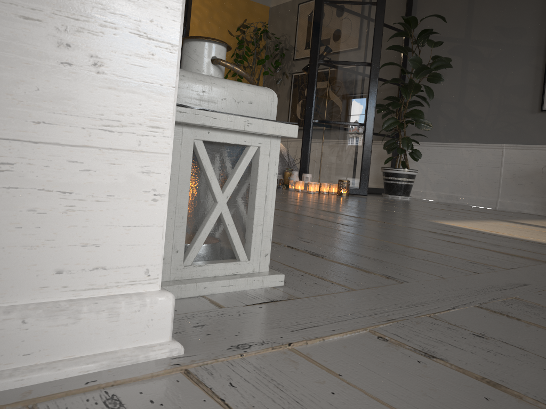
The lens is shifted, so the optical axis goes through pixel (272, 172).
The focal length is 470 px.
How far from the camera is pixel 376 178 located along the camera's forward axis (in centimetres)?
506

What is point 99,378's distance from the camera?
494 millimetres

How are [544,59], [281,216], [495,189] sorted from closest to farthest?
1. [281,216]
2. [544,59]
3. [495,189]

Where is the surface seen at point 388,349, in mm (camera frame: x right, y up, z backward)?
(162, -248, -662)

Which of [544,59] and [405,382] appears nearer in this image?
[405,382]

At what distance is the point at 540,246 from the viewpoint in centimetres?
194

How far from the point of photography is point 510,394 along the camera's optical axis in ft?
1.81

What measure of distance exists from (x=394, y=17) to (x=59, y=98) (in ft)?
16.6

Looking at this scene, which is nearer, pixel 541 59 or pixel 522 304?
pixel 522 304

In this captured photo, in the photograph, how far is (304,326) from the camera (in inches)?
28.1

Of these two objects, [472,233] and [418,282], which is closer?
[418,282]

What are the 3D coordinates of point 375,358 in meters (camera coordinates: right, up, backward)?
(0.14, -0.25, -0.62)

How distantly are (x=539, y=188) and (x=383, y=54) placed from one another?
6.61ft

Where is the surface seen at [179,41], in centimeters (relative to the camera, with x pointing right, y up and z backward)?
(-11, 16, -57)

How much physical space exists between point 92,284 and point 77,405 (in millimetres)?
124

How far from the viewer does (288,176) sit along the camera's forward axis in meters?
4.53

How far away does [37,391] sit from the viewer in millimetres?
459

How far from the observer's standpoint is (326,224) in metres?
2.02

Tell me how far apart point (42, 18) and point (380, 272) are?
0.93m

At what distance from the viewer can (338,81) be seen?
4351mm

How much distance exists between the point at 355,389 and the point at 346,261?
726mm

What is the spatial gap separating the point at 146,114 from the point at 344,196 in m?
3.64

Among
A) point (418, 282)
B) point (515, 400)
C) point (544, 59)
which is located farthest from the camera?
point (544, 59)
